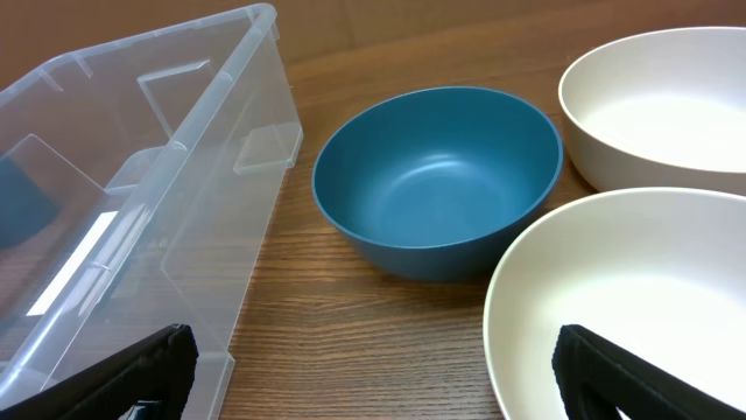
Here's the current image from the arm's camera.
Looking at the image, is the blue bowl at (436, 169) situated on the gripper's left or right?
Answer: right
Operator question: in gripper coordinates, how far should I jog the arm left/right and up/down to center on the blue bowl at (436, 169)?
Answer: right 57 millimetres, down 37 millimetres
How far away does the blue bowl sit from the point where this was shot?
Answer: about 335 millimetres
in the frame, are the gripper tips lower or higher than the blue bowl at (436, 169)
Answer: lower
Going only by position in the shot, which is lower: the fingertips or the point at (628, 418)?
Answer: the point at (628, 418)
